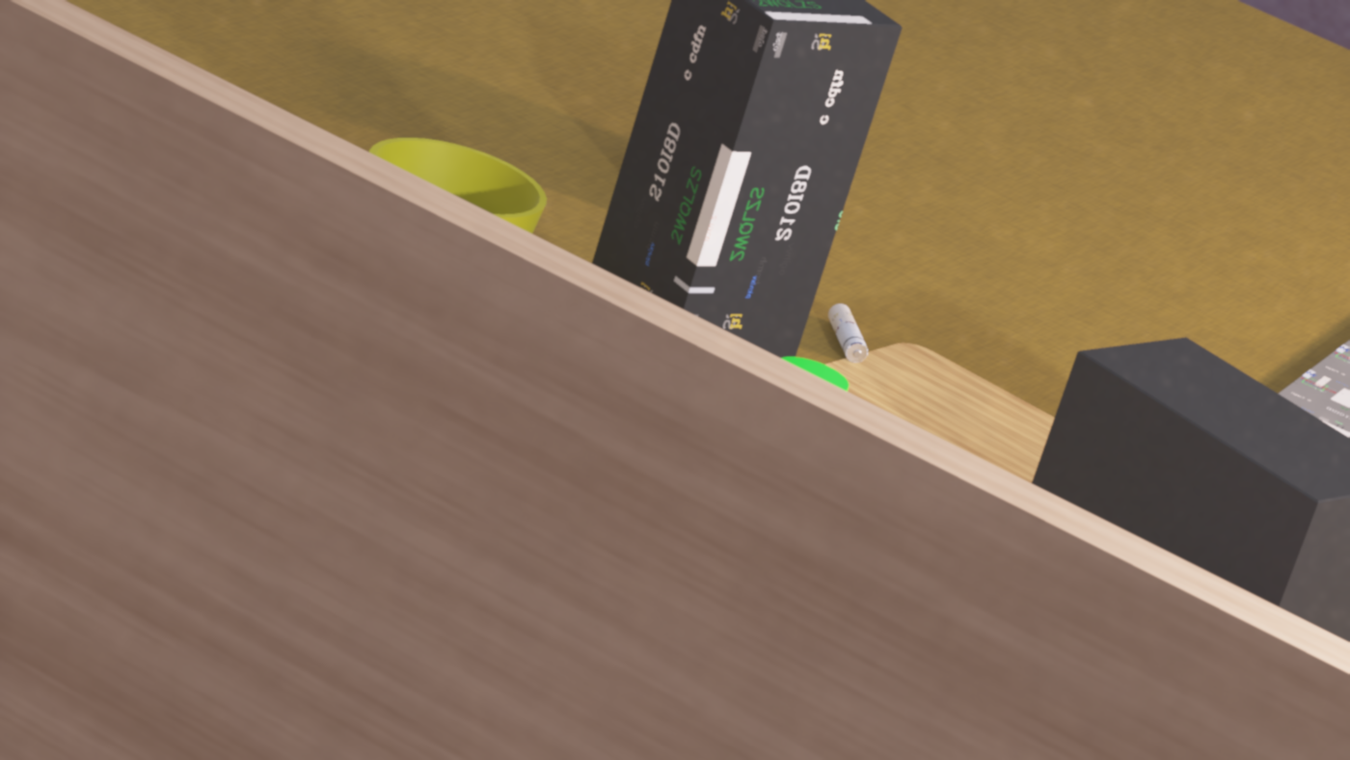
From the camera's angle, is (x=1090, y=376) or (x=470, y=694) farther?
(x=1090, y=376)

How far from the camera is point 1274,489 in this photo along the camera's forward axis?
1.811m

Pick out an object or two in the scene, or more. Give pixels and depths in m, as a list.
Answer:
- box (746,158): 1.823 m

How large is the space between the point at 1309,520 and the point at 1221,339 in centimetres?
43.1

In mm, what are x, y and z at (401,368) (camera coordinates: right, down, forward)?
(-85, -3, 1381)

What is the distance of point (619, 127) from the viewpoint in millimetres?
2256

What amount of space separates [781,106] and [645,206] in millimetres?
81

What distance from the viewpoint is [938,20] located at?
101.66 inches

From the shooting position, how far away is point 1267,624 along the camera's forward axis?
4.128ft

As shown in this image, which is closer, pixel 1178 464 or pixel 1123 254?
pixel 1178 464

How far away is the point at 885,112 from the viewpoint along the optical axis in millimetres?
2401

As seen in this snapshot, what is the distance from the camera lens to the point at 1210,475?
183.3cm

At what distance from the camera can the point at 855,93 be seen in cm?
184.1

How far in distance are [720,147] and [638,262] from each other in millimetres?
73

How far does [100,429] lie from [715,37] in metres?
0.459

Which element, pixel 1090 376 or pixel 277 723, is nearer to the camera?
pixel 277 723

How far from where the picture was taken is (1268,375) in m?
2.196

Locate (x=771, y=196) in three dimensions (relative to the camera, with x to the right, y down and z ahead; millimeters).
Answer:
(40, -76, 1842)
